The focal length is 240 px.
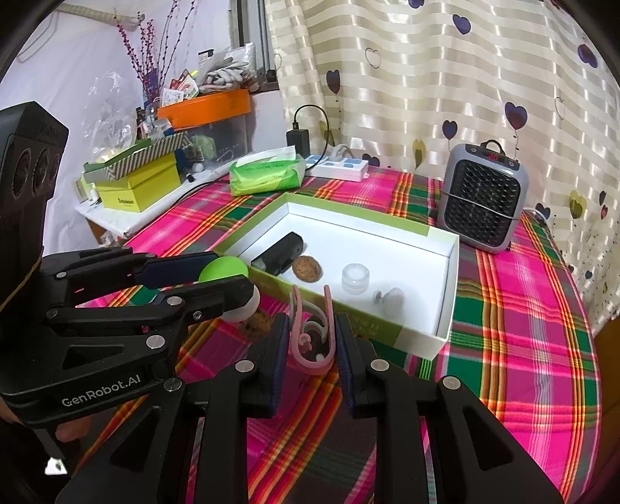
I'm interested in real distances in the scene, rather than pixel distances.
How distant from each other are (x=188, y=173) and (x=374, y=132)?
0.493 meters

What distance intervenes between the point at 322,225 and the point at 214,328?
0.196 m

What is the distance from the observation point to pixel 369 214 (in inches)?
11.31

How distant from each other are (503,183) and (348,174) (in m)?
0.298

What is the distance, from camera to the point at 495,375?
0.144 m

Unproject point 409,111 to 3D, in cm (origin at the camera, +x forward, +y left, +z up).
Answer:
(44.1, -23.5, 34.6)

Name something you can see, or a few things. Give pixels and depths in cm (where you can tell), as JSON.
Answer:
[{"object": "heart-print curtain", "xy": [426, 78], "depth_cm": 35.2}, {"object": "pink hook clip", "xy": [315, 336], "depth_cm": 11.5}, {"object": "cookie", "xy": [257, 324], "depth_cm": 18.6}, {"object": "plaid tablecloth", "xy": [523, 310]}]

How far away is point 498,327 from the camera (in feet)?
0.592

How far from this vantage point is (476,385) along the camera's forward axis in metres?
0.143

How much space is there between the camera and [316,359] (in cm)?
10.6

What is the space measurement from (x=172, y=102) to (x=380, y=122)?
1.832 ft

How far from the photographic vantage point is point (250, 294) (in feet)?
0.423

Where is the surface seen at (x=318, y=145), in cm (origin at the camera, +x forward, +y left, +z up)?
(54.9, -2.6, 28.7)

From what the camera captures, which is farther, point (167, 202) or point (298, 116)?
point (298, 116)

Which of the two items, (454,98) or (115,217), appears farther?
(115,217)

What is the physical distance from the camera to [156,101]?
55.6cm

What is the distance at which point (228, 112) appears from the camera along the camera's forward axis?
526 millimetres
